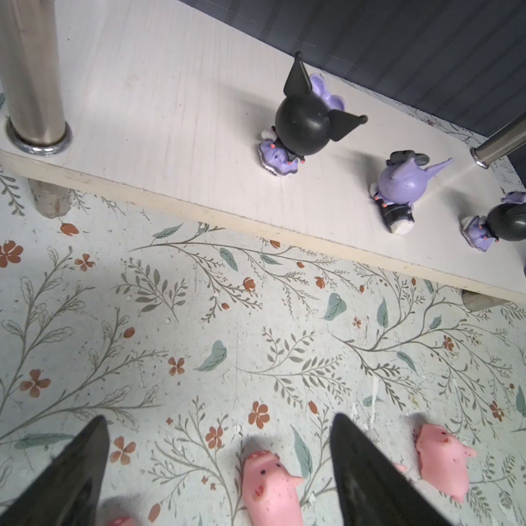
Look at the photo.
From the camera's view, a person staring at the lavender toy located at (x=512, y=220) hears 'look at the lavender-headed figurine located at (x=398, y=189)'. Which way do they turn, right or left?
left

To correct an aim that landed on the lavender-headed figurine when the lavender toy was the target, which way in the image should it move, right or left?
right

